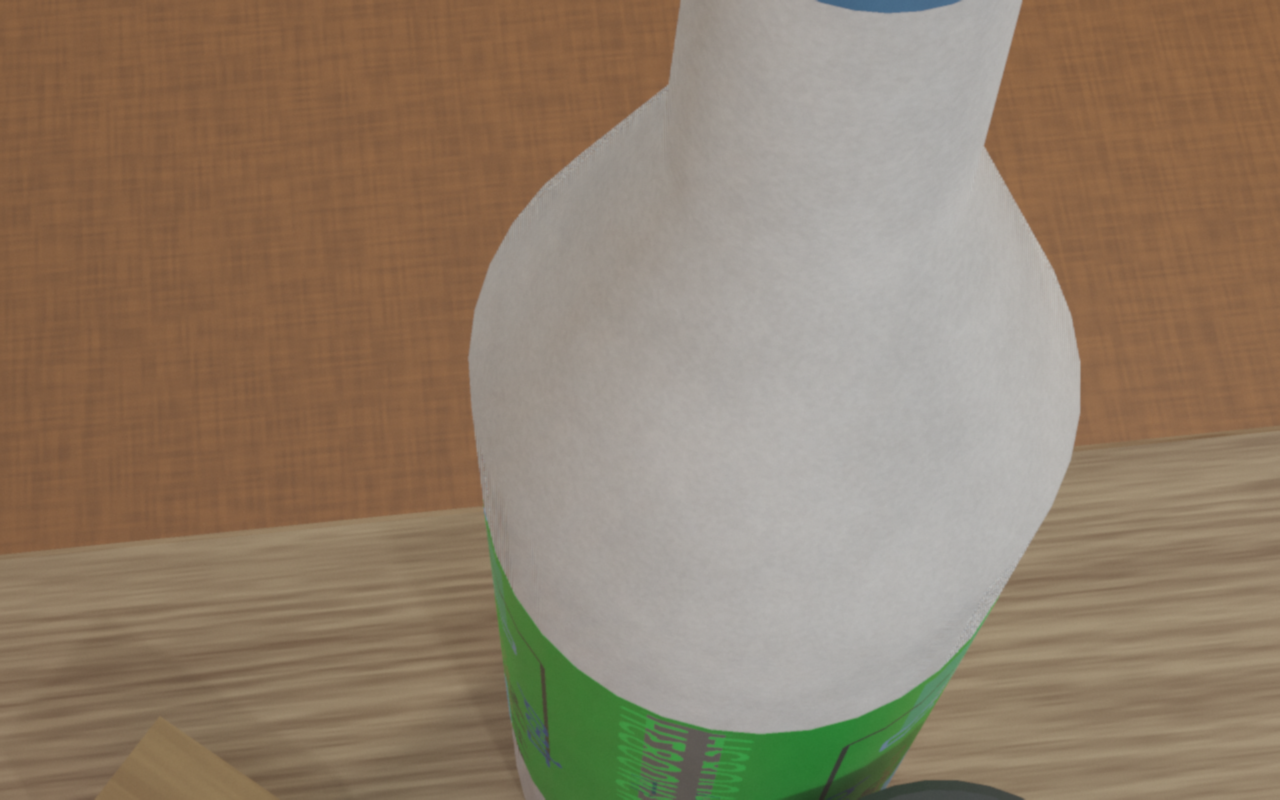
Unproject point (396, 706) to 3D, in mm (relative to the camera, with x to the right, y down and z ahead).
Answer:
(-50, 63, 429)

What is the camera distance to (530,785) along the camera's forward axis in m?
0.394

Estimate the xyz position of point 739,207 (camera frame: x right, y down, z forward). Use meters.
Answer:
(0.009, -0.018, 0.195)

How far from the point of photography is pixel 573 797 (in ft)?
1.159

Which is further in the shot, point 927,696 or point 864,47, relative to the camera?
point 927,696

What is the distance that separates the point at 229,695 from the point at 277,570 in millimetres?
28

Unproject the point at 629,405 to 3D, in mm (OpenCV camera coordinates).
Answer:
(-1, 1, 225)

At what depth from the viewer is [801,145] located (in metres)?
0.182

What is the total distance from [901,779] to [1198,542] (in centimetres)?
8.5

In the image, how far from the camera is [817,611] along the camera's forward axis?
0.237m

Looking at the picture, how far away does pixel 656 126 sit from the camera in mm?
214

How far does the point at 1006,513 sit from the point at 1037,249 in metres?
0.032

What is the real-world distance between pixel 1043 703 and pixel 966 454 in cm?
21.7

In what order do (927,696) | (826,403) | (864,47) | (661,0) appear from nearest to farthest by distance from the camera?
(864,47) → (826,403) → (927,696) → (661,0)

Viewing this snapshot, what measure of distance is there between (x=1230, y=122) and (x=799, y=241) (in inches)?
55.06

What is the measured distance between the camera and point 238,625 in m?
0.435

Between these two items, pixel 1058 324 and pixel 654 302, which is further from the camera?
pixel 1058 324

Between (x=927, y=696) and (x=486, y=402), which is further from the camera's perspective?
(x=927, y=696)

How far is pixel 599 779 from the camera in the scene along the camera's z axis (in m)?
0.327

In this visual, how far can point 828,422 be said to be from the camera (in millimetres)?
217

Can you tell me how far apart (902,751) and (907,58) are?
18.7cm

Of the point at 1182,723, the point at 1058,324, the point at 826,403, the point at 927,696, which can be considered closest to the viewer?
the point at 826,403

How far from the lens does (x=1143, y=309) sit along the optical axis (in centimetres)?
145.5
